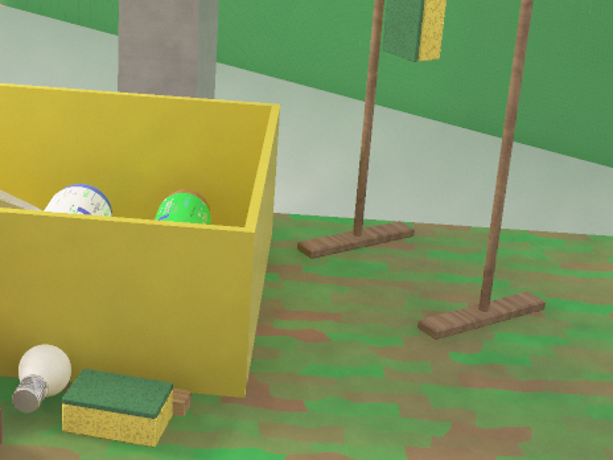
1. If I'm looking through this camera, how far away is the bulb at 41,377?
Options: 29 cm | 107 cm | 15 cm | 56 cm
107 cm
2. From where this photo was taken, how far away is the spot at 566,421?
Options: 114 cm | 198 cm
114 cm
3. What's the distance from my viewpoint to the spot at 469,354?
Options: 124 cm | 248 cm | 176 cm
124 cm
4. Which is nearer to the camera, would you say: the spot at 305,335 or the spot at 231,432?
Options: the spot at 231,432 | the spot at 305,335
the spot at 231,432
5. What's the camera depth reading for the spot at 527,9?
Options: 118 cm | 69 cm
118 cm
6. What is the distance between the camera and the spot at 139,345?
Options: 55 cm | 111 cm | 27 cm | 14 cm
111 cm
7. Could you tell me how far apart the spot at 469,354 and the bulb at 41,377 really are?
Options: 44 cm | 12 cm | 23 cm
44 cm
